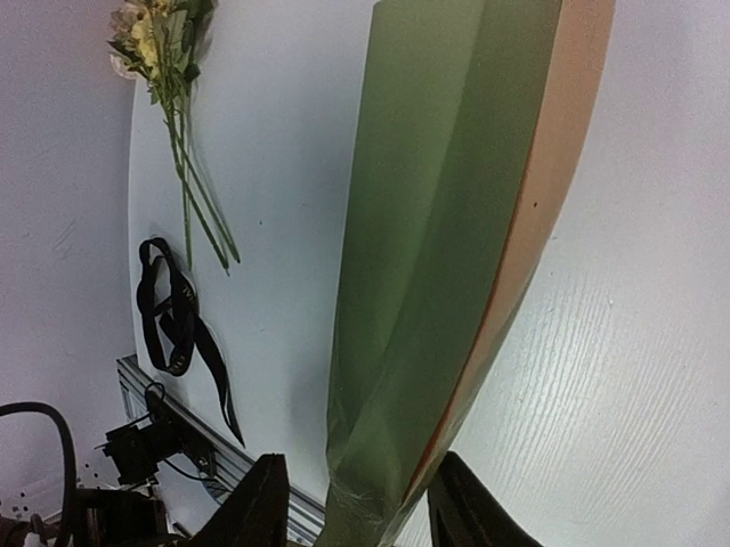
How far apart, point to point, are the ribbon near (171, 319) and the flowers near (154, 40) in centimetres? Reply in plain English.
roughly 39.0cm
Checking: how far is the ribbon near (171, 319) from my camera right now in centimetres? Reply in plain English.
The camera is 53.0cm from the ribbon near (171, 319).
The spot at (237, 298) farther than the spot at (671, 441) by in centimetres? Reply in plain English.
Something like 23.3cm.
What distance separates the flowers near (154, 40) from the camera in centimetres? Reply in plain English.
Roughly 39.7cm.
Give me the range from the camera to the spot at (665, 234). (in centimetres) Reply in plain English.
Approximately 19.9cm.
